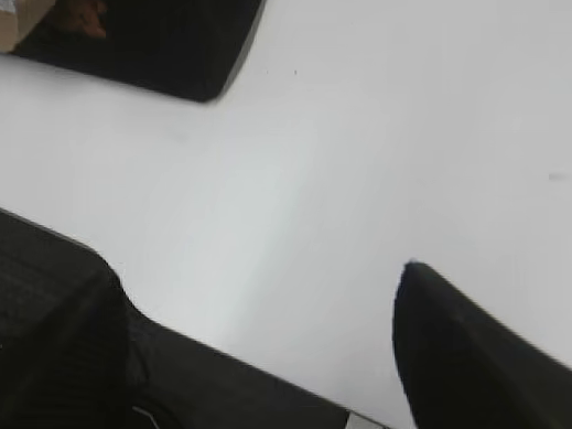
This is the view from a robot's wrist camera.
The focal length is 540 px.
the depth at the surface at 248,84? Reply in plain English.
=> 0.361 metres.
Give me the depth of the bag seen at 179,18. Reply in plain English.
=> It's 0.284 metres away.
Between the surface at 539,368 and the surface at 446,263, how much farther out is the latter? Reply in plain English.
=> The gap is 0.248 metres.
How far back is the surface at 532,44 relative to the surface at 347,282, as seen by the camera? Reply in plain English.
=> The gap is 0.060 metres.
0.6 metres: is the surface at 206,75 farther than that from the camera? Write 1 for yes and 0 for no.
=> 0
